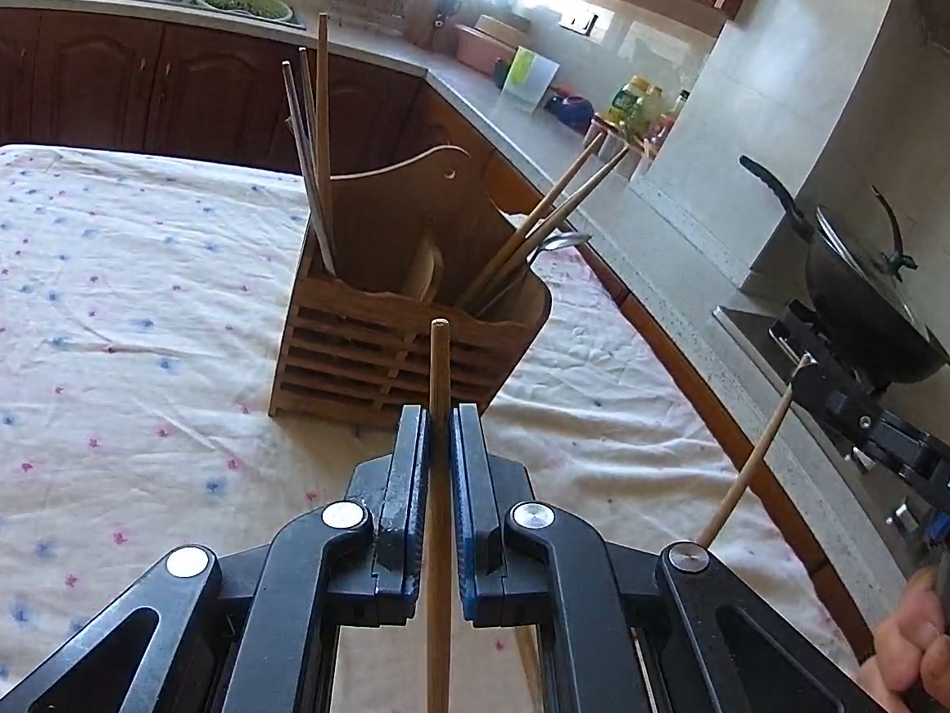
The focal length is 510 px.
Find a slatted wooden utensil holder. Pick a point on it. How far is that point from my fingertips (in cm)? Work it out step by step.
Where the fingertips would meet: at (432, 422), depth ~ 13.1 cm
Slatted wooden utensil holder: at (355, 346), depth ~ 29.1 cm
Forward = object depth - fingertip depth = 29.1 - 13.1 = 16.0 cm
Right of the fingertips ~ -4.5 cm
Down from the fingertips ~ -0.2 cm
Straight-line distance = sqrt(forward**2 + right**2 + down**2) = sqrt(16.0**2 + (-4.5)**2 + (-0.2)**2) = 16.6 cm
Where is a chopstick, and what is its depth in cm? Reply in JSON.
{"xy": [537, 212], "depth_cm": 32.5}
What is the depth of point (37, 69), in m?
0.898
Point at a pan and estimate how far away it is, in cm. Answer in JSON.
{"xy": [860, 302], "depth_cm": 50.0}
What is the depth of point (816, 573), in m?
0.360
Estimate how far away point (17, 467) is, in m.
0.199
